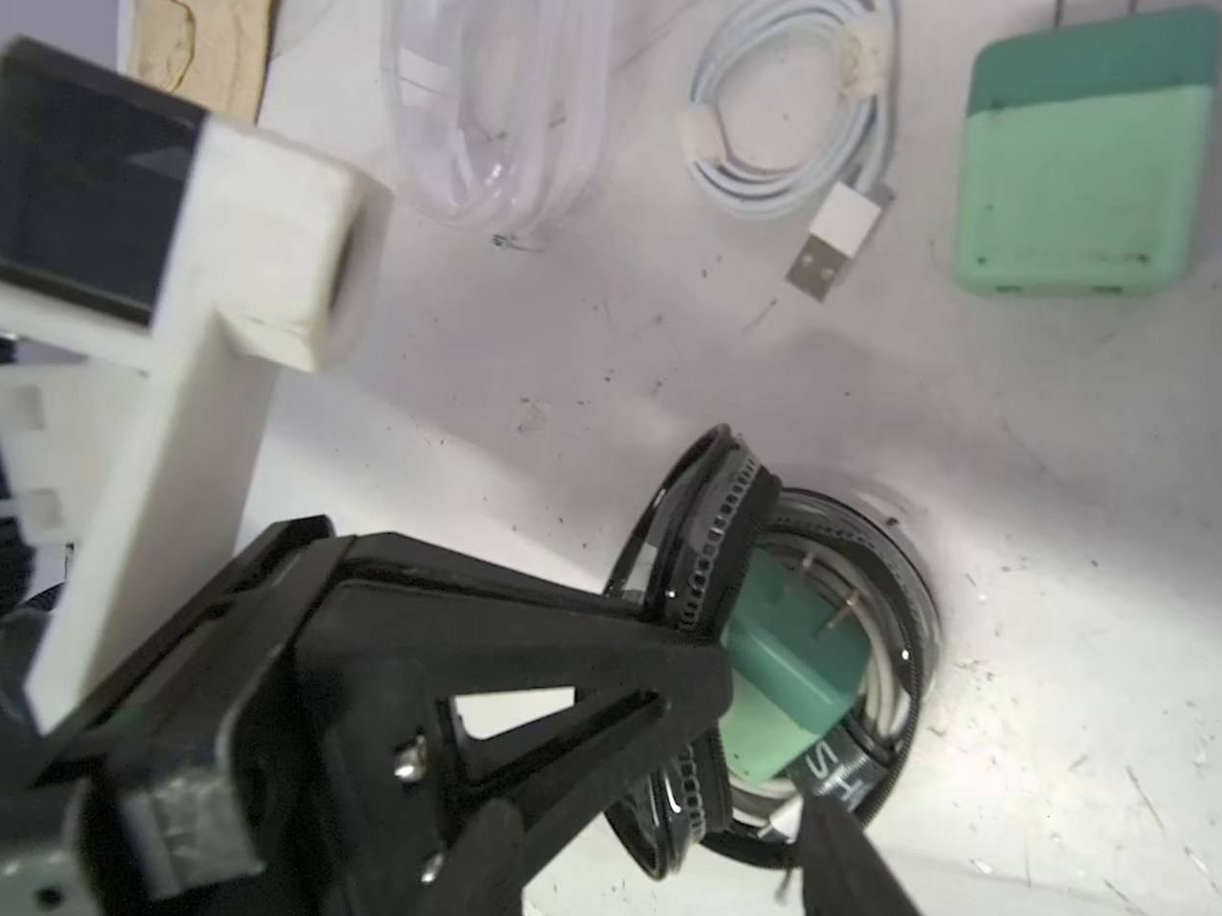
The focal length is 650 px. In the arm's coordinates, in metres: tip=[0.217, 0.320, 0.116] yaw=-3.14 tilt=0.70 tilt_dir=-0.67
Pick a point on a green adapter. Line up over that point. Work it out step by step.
Green adapter: pixel (1088, 99)
Where the gripper would land: (821, 682)
Gap right in the picture ~ 0.048 m
Gap up in the picture ~ 0.113 m
Picture right, in the arm's axes = (cos(yaw), sin(yaw)) = (cos(-3.14), sin(-3.14)) = (-1.000, -0.002)
Picture up, in the arm's axes = (-sin(yaw), cos(yaw)) = (0.002, -1.000)
Move = gap right * picture right + gap up * picture up = 0.048 * (-1.000, -0.002) + 0.113 * (0.002, -1.000) = (-0.048, -0.113) m
Target = tip + move = (0.217, 0.320) + (-0.048, -0.113) = (0.169, 0.207) m
Distance to move = sqrt((-0.048)**2 + (-0.113)**2) = 0.123 m
Already lined up (within 0.02 m)? 0.123 >= 0.02, so no
